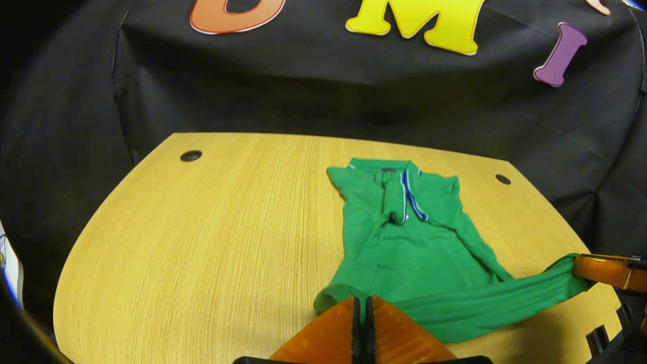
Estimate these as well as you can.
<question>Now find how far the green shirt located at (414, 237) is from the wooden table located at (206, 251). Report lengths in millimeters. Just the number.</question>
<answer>308</answer>
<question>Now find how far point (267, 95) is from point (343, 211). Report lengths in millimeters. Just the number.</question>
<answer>378</answer>
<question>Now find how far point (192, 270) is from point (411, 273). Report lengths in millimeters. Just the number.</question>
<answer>297</answer>
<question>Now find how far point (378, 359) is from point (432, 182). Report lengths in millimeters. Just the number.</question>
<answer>429</answer>
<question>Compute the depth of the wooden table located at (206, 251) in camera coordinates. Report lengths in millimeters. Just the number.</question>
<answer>278</answer>
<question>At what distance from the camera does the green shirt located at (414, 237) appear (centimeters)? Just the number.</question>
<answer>31.0</answer>
